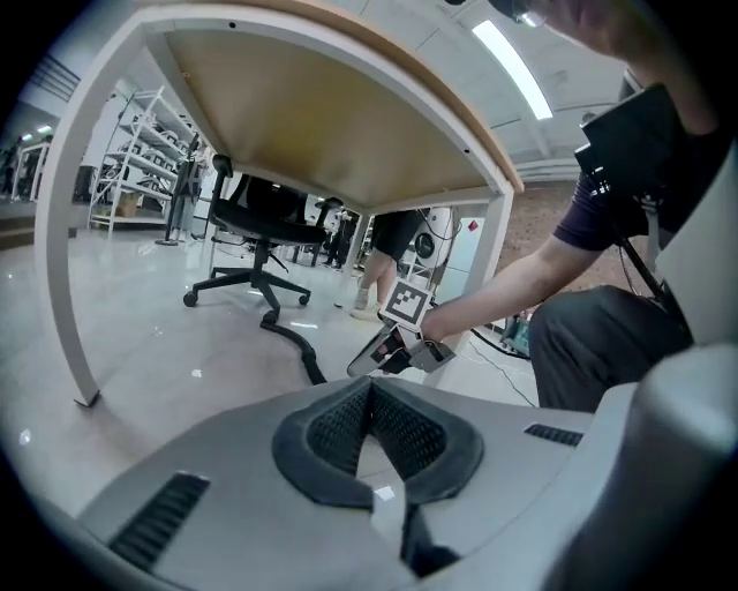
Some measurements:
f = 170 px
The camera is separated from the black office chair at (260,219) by 0.590 metres.
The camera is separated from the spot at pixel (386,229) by 0.931 metres.
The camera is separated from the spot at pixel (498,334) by 2.048 metres.
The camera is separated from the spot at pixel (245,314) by 0.705 metres.
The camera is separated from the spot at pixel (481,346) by 1.262 metres.
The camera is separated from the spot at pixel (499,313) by 0.251 metres.
